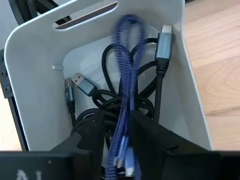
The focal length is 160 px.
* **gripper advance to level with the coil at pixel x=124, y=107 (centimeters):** 3.6
